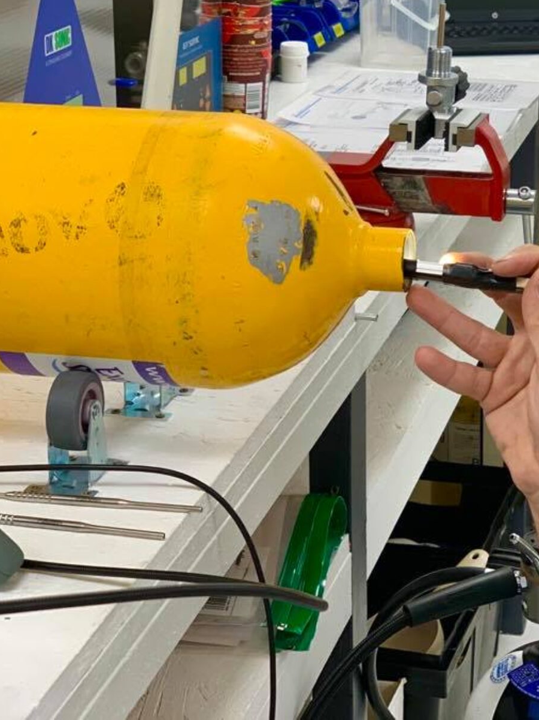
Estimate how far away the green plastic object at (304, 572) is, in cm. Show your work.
Endpoints: (330, 493), (280, 651)
Physical size ≈ 16.3 cm
Size in the image = √((330 - 280)² + (651 - 493)²) = 166 px
Focal length ≈ 1280 px
Depth = focal length × physical size / size in the image = 1280 × 16.3 / 166 = 125.7 cm
